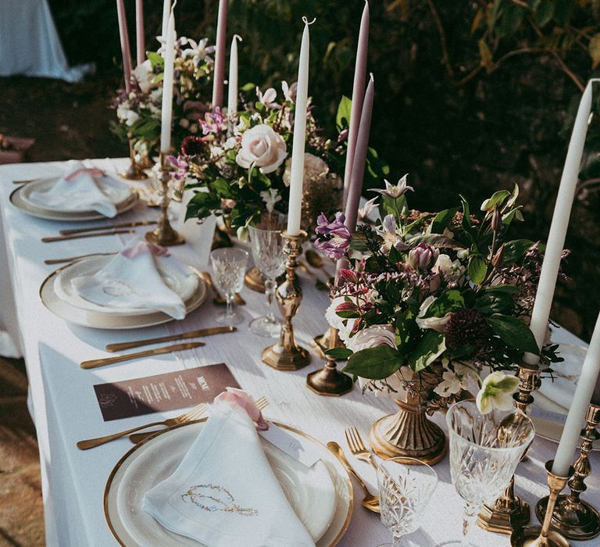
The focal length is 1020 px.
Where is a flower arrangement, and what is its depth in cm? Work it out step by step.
Location: (435, 298)
Opposite edges: (318, 223), (562, 359)
Size in the image = √((562 − 318)² + (359 − 223)²) = 279 px
Physical size ≈ 33.3 cm
Depth = focal length × physical size ÷ size in the image = 1020 × 33.3 ÷ 279 = 121.7 cm
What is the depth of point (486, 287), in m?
1.22
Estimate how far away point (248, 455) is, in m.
1.25
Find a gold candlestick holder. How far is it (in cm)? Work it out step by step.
Location: (510, 501)
Opposite edges: (501, 532), (532, 365)
Size in the image = √((532 − 501)² + (532 − 365)²) = 170 px
Physical size ≈ 20.5 cm
Depth = focal length × physical size ÷ size in the image = 1020 × 20.5 ÷ 170 = 123.0 cm
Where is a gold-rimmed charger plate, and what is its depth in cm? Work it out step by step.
Location: (176, 540)
Opposite edges: (104, 493), (350, 488)
Size in the image = √((350 − 104)² + (493 − 488)²) = 246 px
Physical size ≈ 29.1 cm
Depth = focal length × physical size ÷ size in the image = 1020 × 29.1 ÷ 246 = 120.7 cm
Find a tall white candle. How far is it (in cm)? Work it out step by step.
Location: (558, 225)
Opposite edges: (530, 363), (591, 80)
Size in the image = √((591 − 530)² + (363 − 80)²) = 289 px
Physical size ≈ 31.4 cm
Depth = focal length × physical size ÷ size in the image = 1020 × 31.4 ÷ 289 = 110.8 cm
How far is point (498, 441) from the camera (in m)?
1.16
